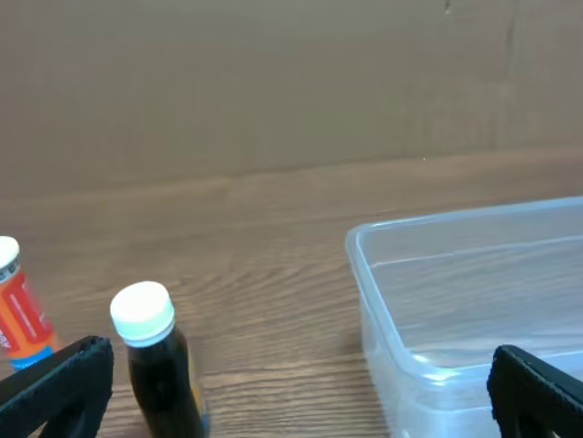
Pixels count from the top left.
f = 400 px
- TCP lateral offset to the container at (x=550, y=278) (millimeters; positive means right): +212
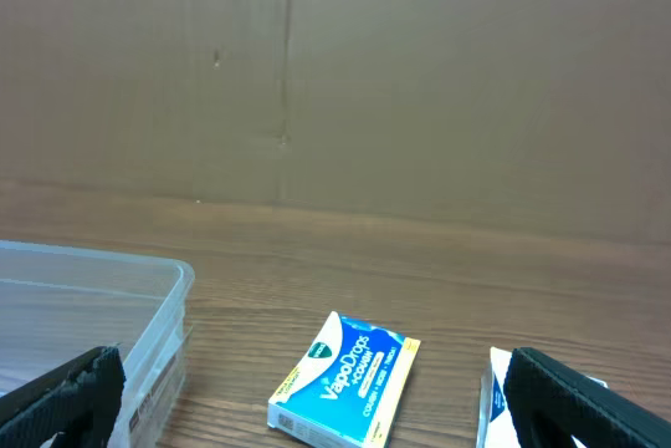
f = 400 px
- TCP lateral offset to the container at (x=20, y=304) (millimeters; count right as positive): -245
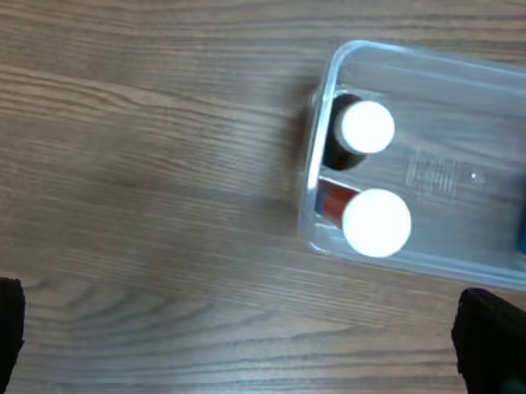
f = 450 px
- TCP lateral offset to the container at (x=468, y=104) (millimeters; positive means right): +192
